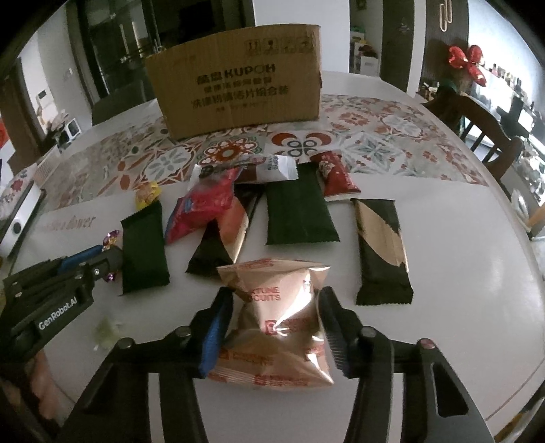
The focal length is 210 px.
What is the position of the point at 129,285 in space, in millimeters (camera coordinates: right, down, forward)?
(-118, 41, 136)

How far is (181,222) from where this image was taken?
15.8 cm

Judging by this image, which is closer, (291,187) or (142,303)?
(142,303)

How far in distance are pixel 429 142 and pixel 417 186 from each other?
143 mm

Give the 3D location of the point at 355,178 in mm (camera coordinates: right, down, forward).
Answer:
(80, -57, 196)

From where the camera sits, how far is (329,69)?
1.06m

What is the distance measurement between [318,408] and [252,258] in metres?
0.11

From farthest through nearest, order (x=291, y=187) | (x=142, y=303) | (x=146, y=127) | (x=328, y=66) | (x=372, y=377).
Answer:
(x=328, y=66) > (x=146, y=127) > (x=291, y=187) > (x=142, y=303) > (x=372, y=377)

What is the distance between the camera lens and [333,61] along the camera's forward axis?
39.77 inches

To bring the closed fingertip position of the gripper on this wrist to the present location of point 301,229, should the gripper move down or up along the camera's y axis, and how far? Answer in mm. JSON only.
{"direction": "up", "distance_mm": 40}

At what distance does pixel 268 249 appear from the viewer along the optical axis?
0.511 ft

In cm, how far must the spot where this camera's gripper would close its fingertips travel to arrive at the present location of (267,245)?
4.1

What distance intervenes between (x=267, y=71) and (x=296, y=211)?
7.79 inches

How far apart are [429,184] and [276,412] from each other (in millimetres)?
256

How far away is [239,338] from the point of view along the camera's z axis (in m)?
0.09

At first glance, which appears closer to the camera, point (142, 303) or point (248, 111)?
point (142, 303)

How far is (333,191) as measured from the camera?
17.3 centimetres

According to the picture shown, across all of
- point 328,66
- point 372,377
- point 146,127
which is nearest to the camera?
point 372,377

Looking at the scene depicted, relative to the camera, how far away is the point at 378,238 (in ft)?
0.46

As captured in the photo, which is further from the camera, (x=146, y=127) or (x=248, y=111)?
(x=146, y=127)

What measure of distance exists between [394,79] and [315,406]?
338.3cm

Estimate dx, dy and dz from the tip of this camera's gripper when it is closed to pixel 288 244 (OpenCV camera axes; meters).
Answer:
(0.008, -0.029, 0.028)

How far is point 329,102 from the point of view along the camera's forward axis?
332mm

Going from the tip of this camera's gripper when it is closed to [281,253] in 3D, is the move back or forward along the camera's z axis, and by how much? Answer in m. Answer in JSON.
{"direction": "forward", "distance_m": 0.024}

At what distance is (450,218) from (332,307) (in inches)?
6.79

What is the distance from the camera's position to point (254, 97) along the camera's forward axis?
0.24 meters

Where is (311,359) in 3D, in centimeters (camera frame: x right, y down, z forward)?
(1.7, 6.0, 8.7)
